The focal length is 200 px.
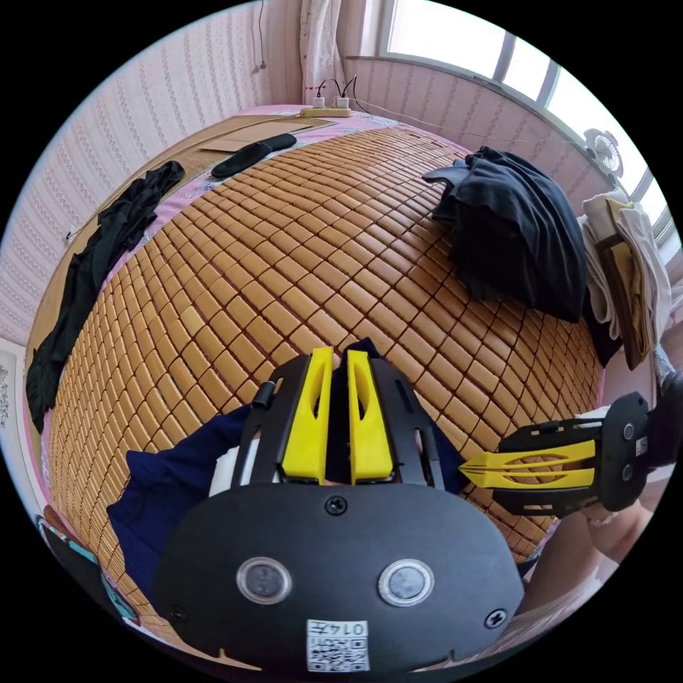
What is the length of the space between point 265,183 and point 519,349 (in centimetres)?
48.3

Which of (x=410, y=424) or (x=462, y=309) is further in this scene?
(x=462, y=309)

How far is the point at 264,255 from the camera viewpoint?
22.1 cm

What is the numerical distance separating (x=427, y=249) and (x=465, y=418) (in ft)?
0.699

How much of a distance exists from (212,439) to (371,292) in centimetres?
21.6

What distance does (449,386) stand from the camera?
0.185 meters

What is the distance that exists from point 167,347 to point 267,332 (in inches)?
5.23

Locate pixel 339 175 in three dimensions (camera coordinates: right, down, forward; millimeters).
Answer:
(-10, -315, 282)

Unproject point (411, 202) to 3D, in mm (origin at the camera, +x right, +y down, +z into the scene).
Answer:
(110, -240, 266)

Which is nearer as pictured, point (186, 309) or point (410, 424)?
point (410, 424)

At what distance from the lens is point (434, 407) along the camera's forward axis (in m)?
0.179

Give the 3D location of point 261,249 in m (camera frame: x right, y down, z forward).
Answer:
(-0.105, -0.126, 0.223)

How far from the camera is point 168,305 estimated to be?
0.197 m

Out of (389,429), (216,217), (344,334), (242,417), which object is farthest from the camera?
(216,217)

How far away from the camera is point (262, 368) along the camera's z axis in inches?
7.19

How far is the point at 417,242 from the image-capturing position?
23.8cm

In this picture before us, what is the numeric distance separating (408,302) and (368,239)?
0.329ft

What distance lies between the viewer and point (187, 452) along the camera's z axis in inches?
5.48

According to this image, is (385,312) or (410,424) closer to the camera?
(410,424)

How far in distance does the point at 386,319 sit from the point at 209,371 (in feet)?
0.629

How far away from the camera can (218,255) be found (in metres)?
0.220

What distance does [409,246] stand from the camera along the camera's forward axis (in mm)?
234

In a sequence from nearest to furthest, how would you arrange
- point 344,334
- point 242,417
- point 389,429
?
point 389,429 → point 242,417 → point 344,334
